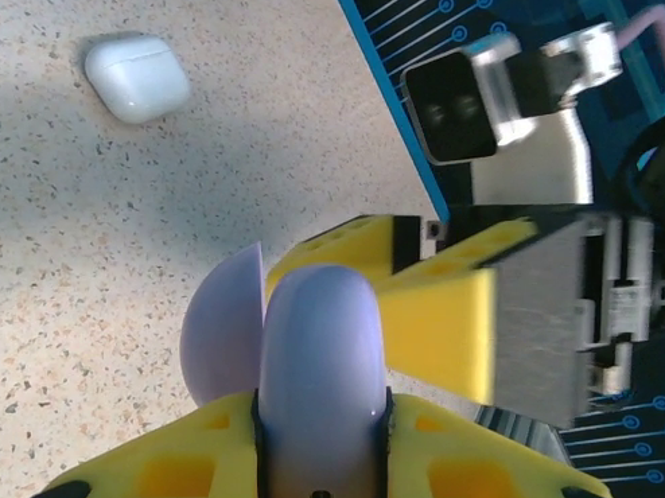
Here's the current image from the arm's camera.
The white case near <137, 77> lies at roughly 10.5 in from the camera.
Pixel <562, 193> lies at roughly 7.8 in from the camera.
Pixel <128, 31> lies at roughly 11.9 in from the camera.
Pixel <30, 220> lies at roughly 8.7 in from the camera.
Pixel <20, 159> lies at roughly 8.9 in from the camera.
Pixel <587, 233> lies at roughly 6.1 in from the camera.
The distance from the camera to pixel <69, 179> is 9.5 in.
